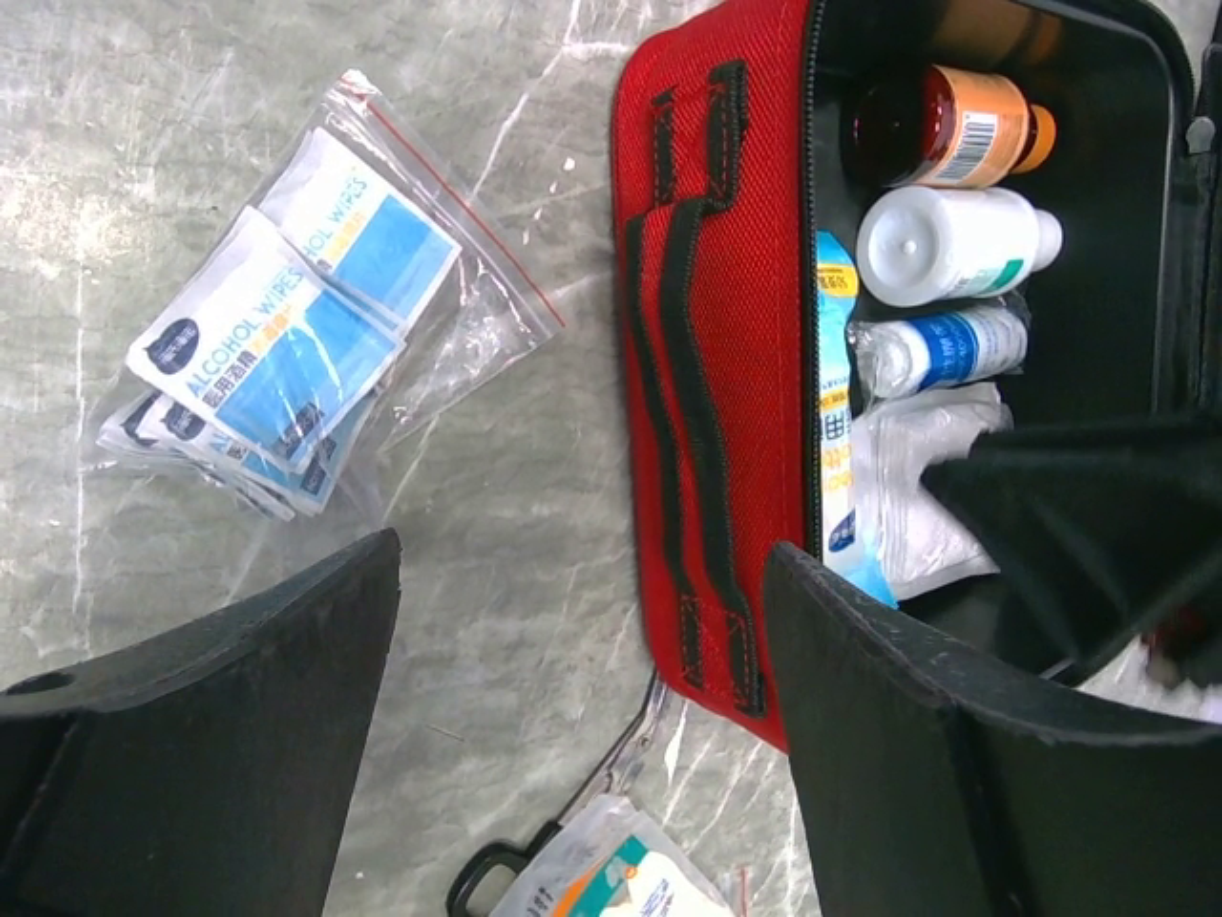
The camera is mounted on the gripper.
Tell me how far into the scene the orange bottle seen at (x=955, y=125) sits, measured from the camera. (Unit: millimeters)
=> 270
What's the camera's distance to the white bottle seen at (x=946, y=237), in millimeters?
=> 279
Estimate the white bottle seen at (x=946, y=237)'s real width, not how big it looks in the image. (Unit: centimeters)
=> 4.2
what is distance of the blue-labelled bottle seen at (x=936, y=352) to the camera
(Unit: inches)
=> 11.7
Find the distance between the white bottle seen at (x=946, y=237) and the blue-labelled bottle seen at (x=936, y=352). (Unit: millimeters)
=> 45
